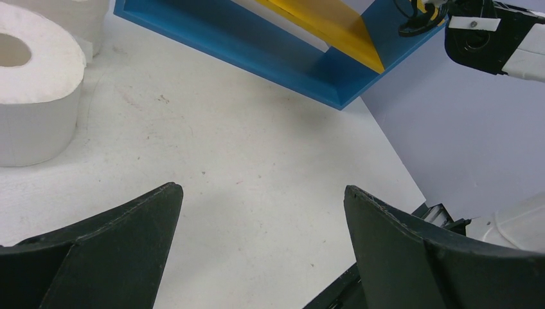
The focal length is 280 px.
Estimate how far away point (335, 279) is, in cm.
43.3
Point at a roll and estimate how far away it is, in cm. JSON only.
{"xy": [42, 57], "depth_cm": 23.5}
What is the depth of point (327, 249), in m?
0.45
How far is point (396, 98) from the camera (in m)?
0.79
